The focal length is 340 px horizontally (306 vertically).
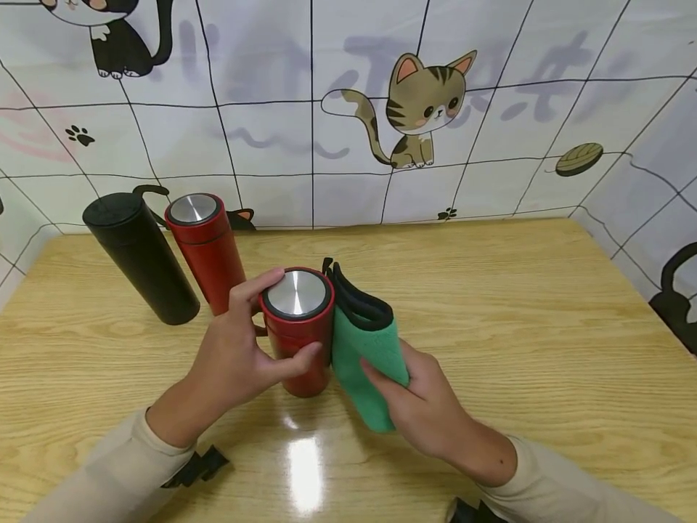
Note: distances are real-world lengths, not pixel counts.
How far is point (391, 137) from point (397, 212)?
157 mm

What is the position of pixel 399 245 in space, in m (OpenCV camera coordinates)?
(0.089, -0.032, 0.635)

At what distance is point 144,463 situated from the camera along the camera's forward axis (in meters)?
0.261

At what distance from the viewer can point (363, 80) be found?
424 mm

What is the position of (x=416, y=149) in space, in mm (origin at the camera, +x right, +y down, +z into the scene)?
(96, -179, 514)

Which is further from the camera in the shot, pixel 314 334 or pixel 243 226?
pixel 243 226

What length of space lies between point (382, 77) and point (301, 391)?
0.437 metres

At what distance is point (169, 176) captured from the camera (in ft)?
1.606

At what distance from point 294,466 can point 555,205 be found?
1.848 meters

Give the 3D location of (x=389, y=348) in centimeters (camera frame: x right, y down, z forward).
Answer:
(3.2, 7.5, 27.6)

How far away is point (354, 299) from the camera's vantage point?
307 millimetres

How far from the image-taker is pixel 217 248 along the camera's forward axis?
1.254 ft

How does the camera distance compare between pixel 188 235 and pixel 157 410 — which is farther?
pixel 188 235

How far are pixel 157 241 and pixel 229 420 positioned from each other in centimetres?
25.3

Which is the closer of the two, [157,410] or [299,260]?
[157,410]

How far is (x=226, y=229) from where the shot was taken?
372 mm

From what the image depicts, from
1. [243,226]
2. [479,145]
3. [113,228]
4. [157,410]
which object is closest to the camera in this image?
[157,410]

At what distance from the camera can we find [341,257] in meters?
0.606

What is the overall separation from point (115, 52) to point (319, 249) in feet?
1.338

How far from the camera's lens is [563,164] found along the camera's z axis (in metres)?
0.592

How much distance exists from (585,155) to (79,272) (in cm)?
84.8

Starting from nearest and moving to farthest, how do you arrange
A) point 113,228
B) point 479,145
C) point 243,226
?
point 113,228
point 479,145
point 243,226

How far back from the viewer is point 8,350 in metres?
0.431
